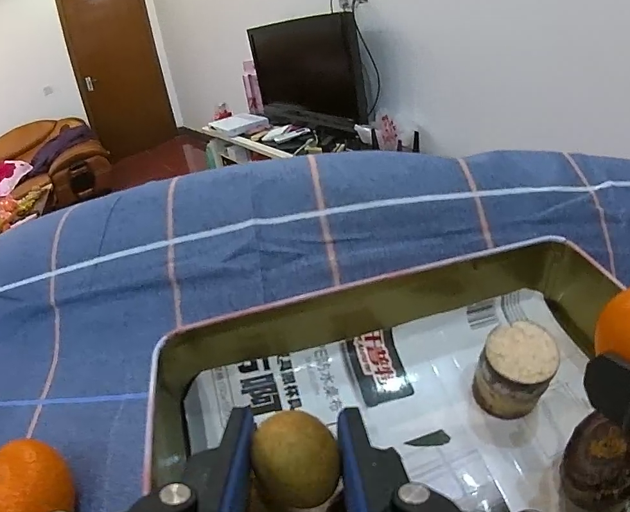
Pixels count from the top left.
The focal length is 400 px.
Estimate the distance from the camera to point (504,211). In cm, please.

about 21.1 centimeters

Need the farther of point (149,40) and point (413,194) from the camera.

point (149,40)

distance camera point (139,69)
In cm, please.

about 356.3 centimeters

From this vantage point, how far off is point (403,210)? In cm, please.

about 21.6 centimeters

Judging from the image, how far is point (504,211) from point (149,40)? In cm, please.

about 443.1 centimeters

Which is at a greater distance from the camera, point (54,263) or point (519,381)?

point (54,263)

What is the true 3D distance from point (519,381) to point (139,69)? In cm, please.

about 444.7 centimeters

